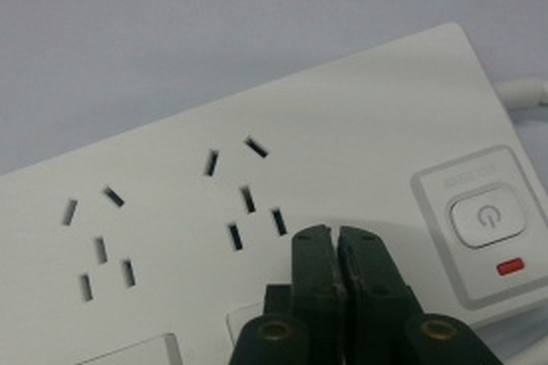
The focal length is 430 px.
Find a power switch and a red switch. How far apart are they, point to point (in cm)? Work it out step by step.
Power switch: at (487, 215), depth ≈ 11.1 cm
Red switch: at (511, 266), depth ≈ 10.7 cm
Gap across the image ≈ 1.4 cm
Depth gap = 11.1 - 10.7 = 0.4 cm
Total distance = √(gap across the image² + depth gap²) = √(1.4² + 0.4²) = 1.5 cm
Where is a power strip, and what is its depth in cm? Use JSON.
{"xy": [68, 274], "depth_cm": 12.1}
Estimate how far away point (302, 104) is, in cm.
12.6
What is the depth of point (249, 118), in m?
0.13
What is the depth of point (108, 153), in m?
0.13
